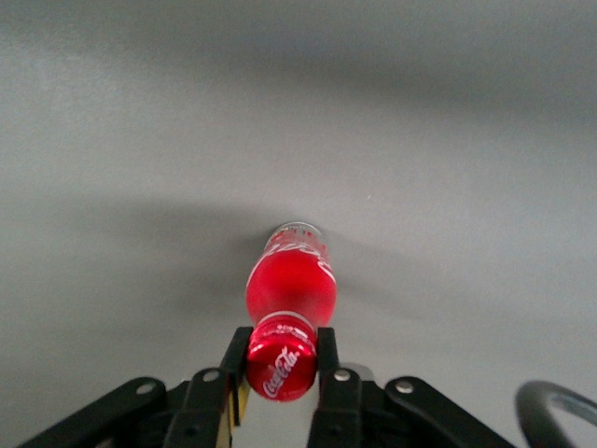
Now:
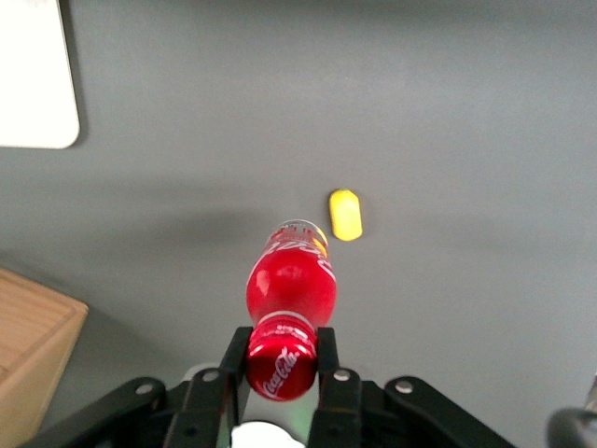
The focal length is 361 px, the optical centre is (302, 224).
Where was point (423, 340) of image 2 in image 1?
out of view
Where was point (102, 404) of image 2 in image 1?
on the gripper
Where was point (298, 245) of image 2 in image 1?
moved
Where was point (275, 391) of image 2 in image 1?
moved
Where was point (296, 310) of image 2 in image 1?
moved
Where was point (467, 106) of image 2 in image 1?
[577, 256]
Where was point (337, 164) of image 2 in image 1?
[343, 330]
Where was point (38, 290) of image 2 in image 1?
out of view
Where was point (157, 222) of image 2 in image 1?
[27, 393]
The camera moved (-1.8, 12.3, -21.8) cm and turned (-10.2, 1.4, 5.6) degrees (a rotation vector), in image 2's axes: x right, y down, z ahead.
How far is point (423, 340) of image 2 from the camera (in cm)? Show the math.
In image 1: out of view, so can't triangulate
Depth by eye ≈ 66.2 cm
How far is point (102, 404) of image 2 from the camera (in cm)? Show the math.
In image 1: it moves with the camera, so can't triangulate
Depth by eye ≈ 9.5 cm
